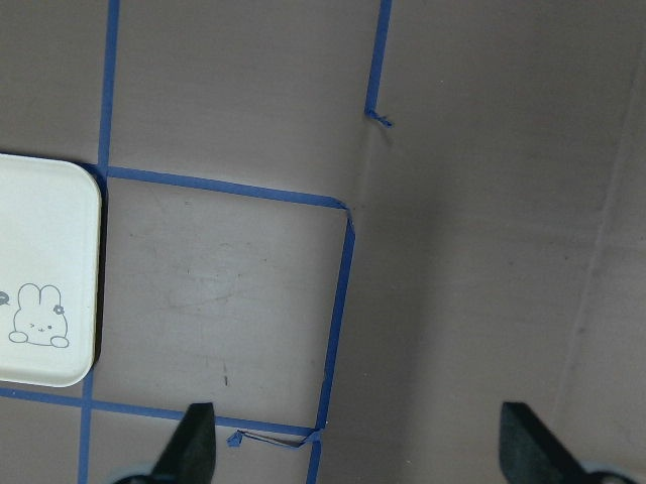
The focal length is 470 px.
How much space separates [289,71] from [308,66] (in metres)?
0.018

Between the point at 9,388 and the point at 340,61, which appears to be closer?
the point at 340,61

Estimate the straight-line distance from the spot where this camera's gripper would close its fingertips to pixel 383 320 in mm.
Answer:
308

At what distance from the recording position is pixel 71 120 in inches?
16.97

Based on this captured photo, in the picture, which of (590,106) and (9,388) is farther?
(9,388)

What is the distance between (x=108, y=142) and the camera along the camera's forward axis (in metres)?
0.435

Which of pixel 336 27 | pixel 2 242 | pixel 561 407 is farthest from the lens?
pixel 561 407

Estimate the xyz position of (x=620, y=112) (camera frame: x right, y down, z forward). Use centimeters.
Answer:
(27.3, -12.2, 43.3)

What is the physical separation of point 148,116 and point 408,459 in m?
0.429

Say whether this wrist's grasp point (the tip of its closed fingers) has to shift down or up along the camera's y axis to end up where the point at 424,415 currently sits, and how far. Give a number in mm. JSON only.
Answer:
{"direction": "down", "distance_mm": 120}

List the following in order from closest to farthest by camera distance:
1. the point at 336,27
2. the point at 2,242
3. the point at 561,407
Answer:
the point at 336,27, the point at 2,242, the point at 561,407

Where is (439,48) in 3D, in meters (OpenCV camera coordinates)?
(0.103, -0.176, 0.422)

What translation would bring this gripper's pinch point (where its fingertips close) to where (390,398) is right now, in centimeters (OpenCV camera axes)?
(5.4, 10.1, 31.9)

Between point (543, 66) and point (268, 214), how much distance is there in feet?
0.939

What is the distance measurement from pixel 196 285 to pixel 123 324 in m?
0.083

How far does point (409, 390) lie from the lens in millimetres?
478

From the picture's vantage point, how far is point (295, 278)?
0.457 m

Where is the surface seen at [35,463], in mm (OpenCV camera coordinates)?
(-304, 231, 489)

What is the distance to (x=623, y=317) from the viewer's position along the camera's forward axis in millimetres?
466

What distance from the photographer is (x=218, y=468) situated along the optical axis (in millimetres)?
491

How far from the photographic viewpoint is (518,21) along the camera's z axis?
41.9cm

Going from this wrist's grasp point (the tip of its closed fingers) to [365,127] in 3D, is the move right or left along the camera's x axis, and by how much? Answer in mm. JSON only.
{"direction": "right", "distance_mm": 25}

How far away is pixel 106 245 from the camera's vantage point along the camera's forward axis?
0.451 meters

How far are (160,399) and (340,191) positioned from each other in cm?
28.0

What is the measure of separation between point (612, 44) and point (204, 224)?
1.345 feet

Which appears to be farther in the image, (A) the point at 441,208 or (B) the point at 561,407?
(B) the point at 561,407

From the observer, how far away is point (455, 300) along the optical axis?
0.462 meters
